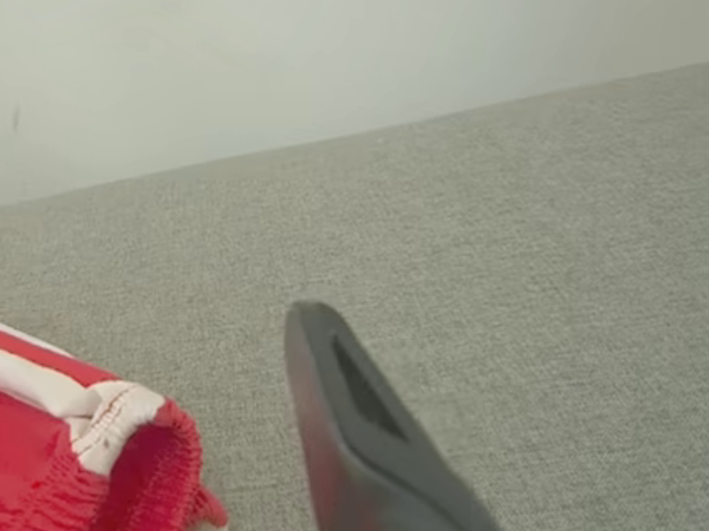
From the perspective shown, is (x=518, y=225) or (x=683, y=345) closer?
(x=683, y=345)

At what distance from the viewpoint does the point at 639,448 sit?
23.7 centimetres

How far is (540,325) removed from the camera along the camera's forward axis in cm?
28.2

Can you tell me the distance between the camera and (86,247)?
35.8 centimetres

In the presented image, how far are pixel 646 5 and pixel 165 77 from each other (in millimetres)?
324

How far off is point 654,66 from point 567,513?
0.481 metres

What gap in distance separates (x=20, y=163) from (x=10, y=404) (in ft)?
1.333

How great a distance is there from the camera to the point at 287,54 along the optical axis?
58.1 cm

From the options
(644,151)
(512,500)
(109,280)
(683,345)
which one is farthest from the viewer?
(644,151)

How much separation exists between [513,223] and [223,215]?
0.122m

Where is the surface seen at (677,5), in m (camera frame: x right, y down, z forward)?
(0.209, -0.172, 0.615)

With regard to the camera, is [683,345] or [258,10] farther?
[258,10]

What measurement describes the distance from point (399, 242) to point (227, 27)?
29.5 centimetres

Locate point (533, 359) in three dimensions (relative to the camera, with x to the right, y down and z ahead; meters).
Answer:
(0.053, 0.029, 0.269)

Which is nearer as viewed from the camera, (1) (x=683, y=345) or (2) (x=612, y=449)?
(2) (x=612, y=449)

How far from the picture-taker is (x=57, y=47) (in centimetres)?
54.7

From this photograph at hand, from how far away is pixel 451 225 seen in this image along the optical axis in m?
0.341

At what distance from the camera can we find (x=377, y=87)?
0.603 metres

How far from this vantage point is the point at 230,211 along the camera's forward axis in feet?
1.231

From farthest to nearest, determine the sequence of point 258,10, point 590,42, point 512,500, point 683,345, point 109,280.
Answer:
point 590,42 > point 258,10 > point 109,280 > point 683,345 > point 512,500

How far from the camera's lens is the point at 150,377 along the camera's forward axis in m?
0.270

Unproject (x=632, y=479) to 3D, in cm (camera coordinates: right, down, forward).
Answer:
(7.0, 5.5, 22.8)

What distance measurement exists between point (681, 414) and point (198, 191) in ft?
0.791
